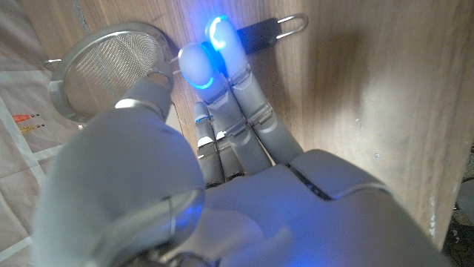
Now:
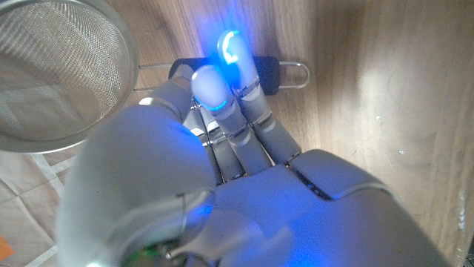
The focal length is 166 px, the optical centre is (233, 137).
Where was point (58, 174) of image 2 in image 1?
[40, 162]
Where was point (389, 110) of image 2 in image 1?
[367, 114]
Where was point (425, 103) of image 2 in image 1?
[399, 108]
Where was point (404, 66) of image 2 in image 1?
[380, 71]
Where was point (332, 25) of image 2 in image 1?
[317, 28]
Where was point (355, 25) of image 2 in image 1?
[338, 29]
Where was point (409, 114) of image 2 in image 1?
[385, 118]
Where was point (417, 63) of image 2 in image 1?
[392, 69]
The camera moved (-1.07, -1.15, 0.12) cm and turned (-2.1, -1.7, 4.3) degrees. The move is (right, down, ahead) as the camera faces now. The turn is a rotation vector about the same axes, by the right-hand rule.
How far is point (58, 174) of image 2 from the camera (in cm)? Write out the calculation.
Same point in image 1: (40, 162)
Lens distortion: small
With the camera's turn undone = (40, 162) rotated by (2.1, 1.7, -4.3) degrees = (54, 169)
Parallax in y = 169 - 174 = -5 px, too small to triangulate
Estimated depth: about 43.5 cm
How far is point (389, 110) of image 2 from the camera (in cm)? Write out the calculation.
Same point in image 1: (367, 114)
Lens distortion: small
With the camera's turn undone = (367, 114) rotated by (2.1, 1.7, -4.3) degrees = (374, 97)
Parallax in x = 374 - 389 = -15 px
Pixels from centre = 374 - 233 = 141 px
Depth = (focal length * move right - pixels from centre * move ahead) / parallax = (166 * (-1.07) - 141 * 0.12) / (-15) = (-177.62 - 16.92) / (-15) = -194.54 / (-15) = 13.0 cm
